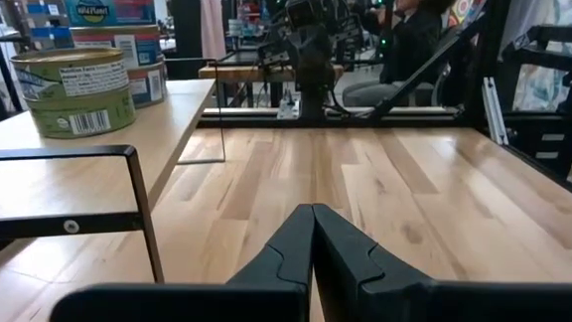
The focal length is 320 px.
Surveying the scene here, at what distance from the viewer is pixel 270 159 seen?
591 mm

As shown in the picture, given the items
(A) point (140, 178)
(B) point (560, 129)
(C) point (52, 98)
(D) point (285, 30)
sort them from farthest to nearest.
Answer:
(B) point (560, 129) > (D) point (285, 30) > (C) point (52, 98) > (A) point (140, 178)

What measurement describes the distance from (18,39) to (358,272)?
4.60m

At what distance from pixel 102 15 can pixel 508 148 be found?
685 millimetres

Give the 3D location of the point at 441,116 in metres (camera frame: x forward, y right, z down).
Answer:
(0.741, 0.359, -0.102)

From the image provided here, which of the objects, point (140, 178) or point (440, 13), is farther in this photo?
point (440, 13)

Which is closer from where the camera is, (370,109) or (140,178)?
(140,178)

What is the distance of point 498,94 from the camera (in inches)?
26.47

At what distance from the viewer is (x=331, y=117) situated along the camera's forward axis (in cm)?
75.3

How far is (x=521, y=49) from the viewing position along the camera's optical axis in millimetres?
737

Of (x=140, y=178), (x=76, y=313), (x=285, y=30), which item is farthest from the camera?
(x=285, y=30)

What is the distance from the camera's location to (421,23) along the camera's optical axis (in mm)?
2010

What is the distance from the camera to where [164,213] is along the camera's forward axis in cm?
43.3

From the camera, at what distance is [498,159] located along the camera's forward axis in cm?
56.2

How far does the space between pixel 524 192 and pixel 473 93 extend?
31.3 centimetres

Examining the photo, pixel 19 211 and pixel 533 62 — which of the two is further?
pixel 533 62

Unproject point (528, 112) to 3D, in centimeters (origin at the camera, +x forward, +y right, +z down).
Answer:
(73.0, 55.5, -11.0)

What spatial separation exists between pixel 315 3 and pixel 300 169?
0.28m

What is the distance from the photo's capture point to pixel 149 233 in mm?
173

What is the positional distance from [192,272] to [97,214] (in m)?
0.19

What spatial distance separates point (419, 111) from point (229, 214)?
565 mm

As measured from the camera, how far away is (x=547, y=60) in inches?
27.92

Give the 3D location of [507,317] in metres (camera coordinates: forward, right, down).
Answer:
(0.036, 0.025, 0.018)
